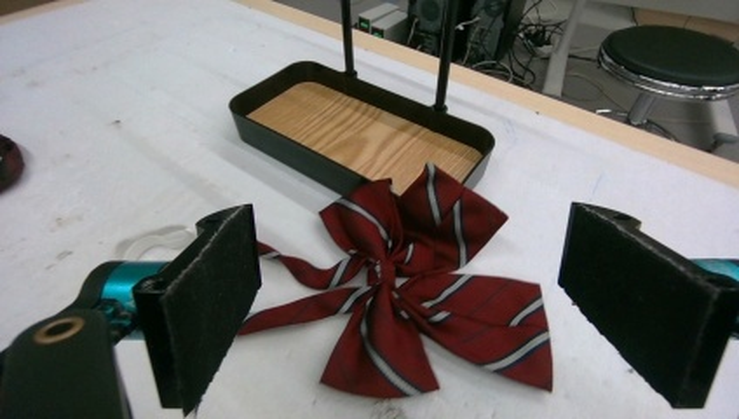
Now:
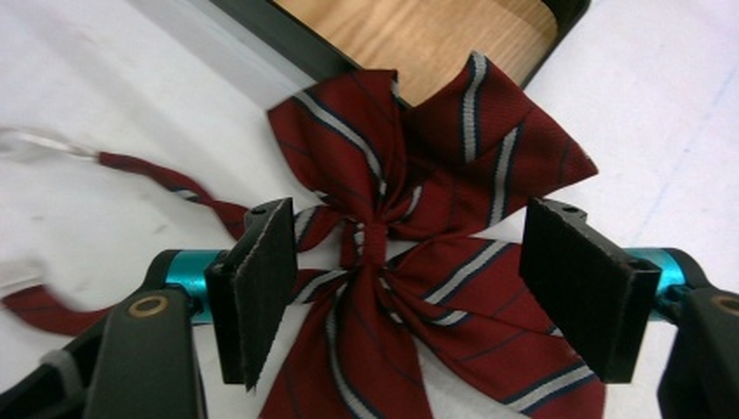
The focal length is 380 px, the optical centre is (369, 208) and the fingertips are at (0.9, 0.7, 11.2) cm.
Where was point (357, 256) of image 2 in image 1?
[377, 279]
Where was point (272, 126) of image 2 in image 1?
[322, 220]
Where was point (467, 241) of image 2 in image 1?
[447, 276]
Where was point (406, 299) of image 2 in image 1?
[410, 303]
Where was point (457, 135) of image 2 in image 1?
[428, 208]
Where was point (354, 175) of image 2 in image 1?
[372, 238]
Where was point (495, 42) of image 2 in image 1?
[449, 169]
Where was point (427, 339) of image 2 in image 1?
[426, 329]
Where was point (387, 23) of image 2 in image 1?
[385, 165]
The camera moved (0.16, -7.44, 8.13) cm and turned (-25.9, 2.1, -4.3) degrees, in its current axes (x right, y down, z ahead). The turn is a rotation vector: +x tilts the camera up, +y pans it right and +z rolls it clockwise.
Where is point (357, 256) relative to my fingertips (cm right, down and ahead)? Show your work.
Match in image 1: (377, 279)
Lens distortion: small
Corrected for the turn = (377, 279) rotated by (25.9, -2.1, 4.3) degrees = (364, 104)
Parallax in y = 104 − 256 = -152 px
Pixels from centre = 104 − 208 = -104 px
Depth = (focal length × move down − pixels from centre × move ahead) / parallax = (380 × (-7.44) − (-104) × 8.13) / (-152) = (-2827.2 − (-845.52)) / (-152) = -1981.68 / (-152) = 13.0 cm
Right of the camera = (x − centre x) × depth / focal length = (357 − 369) × 13.0 / 380 = -0.4 cm
Down from the camera = (y − centre y) × depth / focal length = (256 − 208) × 13.0 / 380 = 1.6 cm
Offset = (right, down, depth) − fingertips = (-0.4, 1.6, 13.0) − (0.9, 0.7, 11.2) = (-1.3, 0.9, 1.8) cm
Between the fingers? maybe
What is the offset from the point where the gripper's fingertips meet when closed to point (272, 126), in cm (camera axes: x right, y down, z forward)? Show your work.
Match in image 1: (322, 220)
Lens distortion: small
Corrected for the turn = (322, 220) rotated by (25.9, -2.1, 4.3) degrees = (308, 33)
Parallax in y = 33 − 126 = -93 px
Pixels from centre = 33 − 208 = -175 px
Depth = (focal length × move down − pixels from centre × move ahead) / parallax = (380 × (-7.44) − (-175) × 8.13) / (-93) = (-2827.2 − (-1422.75)) / (-93) = -1404.45 / (-93) = 15.1 cm
Right of the camera = (x − centre x) × depth / focal length = (272 − 369) × 15.1 / 380 = -3.9 cm
Down from the camera = (y − centre y) × depth / focal length = (126 − 208) × 15.1 / 380 = -3.3 cm
Offset = (right, down, depth) − fingertips = (-3.9, -3.3, 15.1) − (0.9, 0.7, 11.2) = (-4.8, -4.0, 3.9) cm
Between the fingers? no
